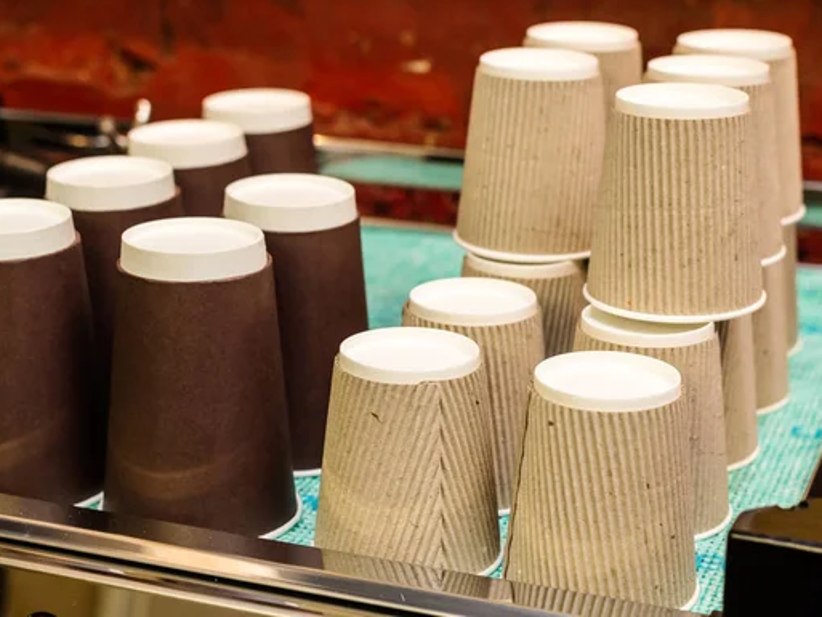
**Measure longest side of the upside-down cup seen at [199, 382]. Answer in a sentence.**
It comes to about 0.127 metres.

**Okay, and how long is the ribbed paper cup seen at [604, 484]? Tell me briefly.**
Approximately 0.091 metres.

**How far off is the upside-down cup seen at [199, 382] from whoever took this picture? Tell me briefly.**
Somewhere near 0.845 metres.

